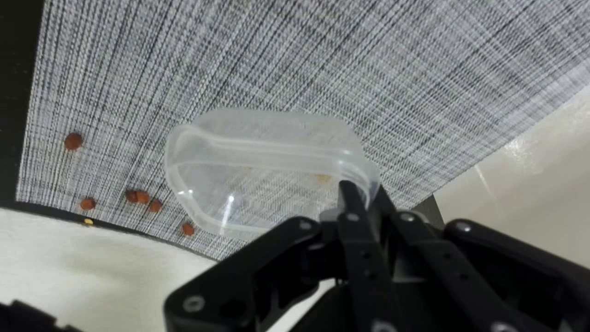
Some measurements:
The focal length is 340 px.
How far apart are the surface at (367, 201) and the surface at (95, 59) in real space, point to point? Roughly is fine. It's about 19 centimeters.
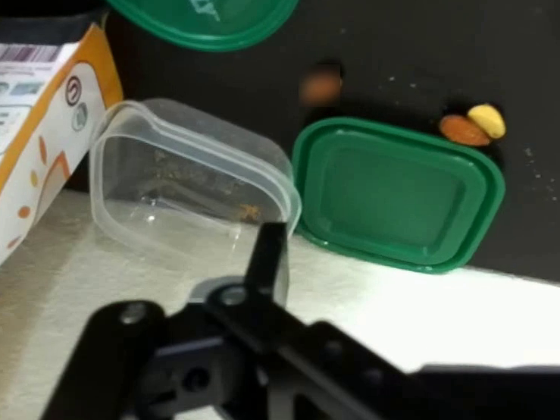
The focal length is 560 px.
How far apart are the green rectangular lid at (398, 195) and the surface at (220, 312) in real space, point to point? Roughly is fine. It's about 15 centimeters.
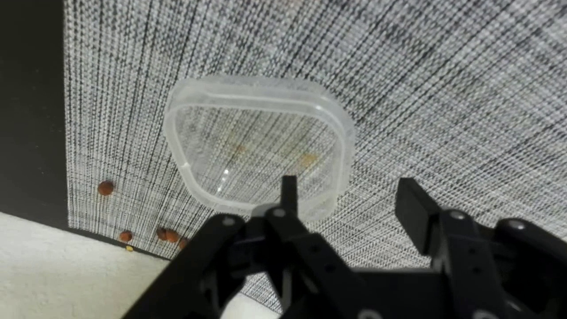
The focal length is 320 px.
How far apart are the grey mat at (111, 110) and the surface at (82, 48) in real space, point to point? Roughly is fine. It's about 4 centimeters.
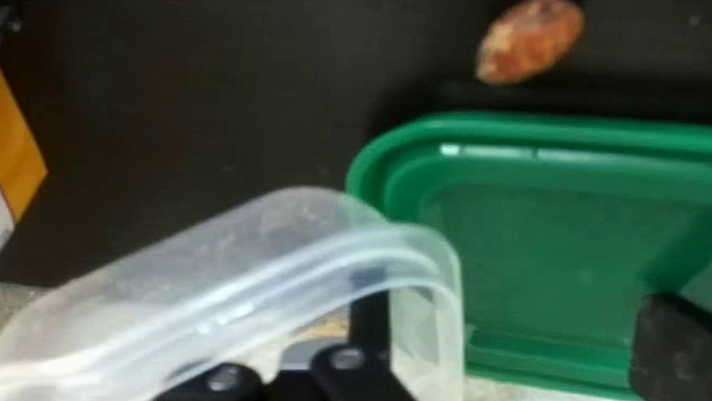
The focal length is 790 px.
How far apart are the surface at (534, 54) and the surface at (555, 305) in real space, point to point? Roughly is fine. It's about 7 centimeters.
